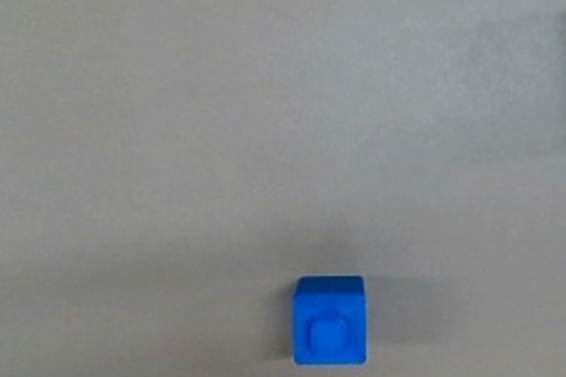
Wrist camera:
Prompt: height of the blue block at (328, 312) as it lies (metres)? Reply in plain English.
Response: It stands 0.076 m high.

